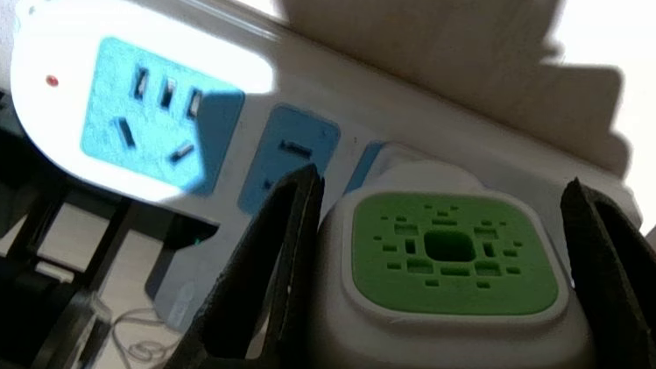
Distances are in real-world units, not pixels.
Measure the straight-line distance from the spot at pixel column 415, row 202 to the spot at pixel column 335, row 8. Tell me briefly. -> About 82 millimeters.
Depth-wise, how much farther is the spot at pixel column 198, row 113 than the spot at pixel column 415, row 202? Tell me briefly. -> Approximately 55 millimeters.
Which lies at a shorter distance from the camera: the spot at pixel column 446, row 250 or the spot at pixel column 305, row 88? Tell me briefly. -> The spot at pixel column 446, row 250 sits closer.
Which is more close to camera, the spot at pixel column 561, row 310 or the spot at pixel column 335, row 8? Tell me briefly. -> Pretty sure it's the spot at pixel column 561, row 310.
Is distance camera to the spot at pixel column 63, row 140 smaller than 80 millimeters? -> No.
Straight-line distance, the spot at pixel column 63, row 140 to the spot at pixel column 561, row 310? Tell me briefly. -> About 135 millimeters, straight-line.
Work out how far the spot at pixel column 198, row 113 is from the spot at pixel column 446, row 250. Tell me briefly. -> Looks like 86 millimeters.
